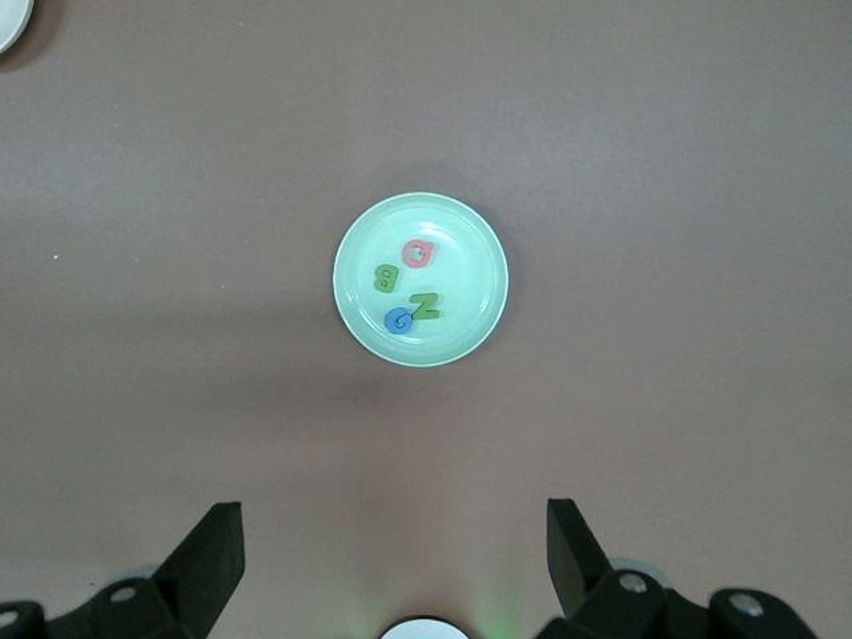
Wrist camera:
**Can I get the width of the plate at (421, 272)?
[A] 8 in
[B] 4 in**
A

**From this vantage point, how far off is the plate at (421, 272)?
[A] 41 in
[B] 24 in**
B

